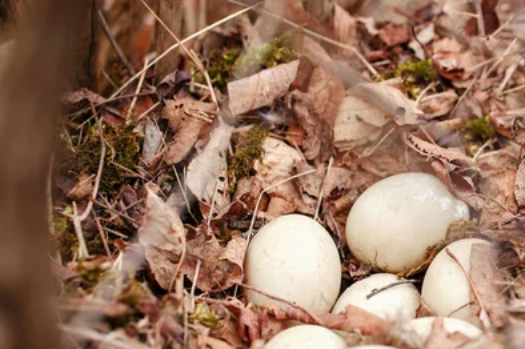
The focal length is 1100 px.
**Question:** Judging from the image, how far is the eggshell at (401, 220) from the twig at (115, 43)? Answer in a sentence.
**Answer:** The distance is about 19.8 centimetres.

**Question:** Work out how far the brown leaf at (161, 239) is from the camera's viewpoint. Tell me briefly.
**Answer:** 55.4 centimetres.

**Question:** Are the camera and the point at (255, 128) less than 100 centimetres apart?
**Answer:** Yes.

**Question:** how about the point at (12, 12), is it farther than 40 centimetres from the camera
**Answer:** Yes.

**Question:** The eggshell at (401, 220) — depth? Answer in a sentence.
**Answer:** It's about 57.5 centimetres away.

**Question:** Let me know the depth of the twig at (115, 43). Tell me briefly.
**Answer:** 62.5 centimetres from the camera.

